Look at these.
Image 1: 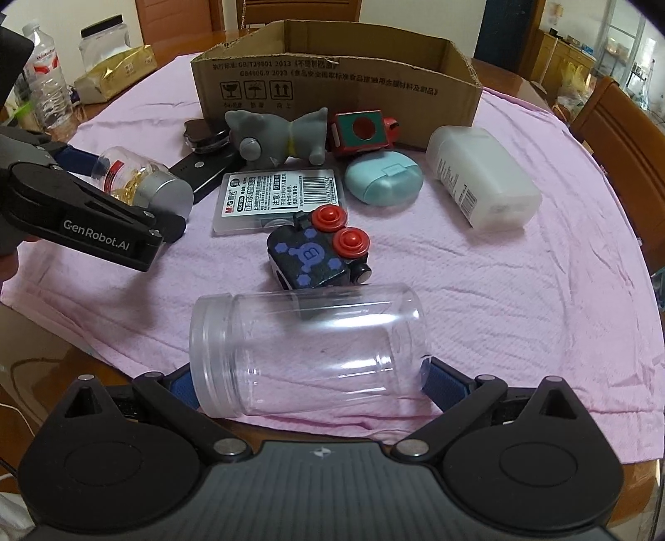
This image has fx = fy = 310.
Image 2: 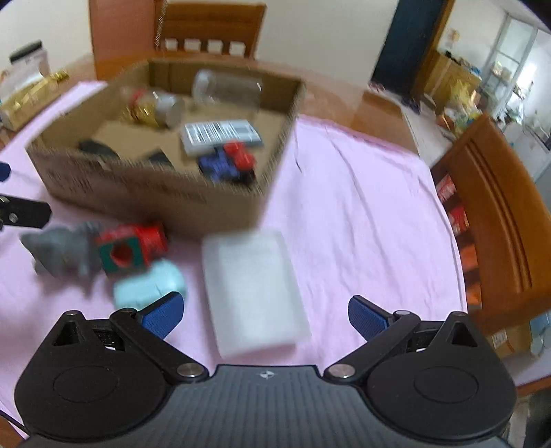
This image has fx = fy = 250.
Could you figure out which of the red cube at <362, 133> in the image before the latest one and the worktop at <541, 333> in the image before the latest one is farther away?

the red cube

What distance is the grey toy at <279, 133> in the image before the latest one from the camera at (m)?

0.194 metres

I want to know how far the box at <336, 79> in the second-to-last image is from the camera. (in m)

0.208 metres

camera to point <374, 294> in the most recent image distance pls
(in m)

0.216 metres

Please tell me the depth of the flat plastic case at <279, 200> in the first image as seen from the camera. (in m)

0.198 metres

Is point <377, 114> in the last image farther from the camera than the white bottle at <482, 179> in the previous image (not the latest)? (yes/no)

yes

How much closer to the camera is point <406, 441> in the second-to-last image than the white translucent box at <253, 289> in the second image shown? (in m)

0.108 metres

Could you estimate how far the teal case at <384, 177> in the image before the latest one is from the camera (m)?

0.197 metres

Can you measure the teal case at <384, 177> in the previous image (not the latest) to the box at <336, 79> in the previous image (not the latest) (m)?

0.097 metres

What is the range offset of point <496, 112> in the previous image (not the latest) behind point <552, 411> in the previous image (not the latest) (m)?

0.253 metres

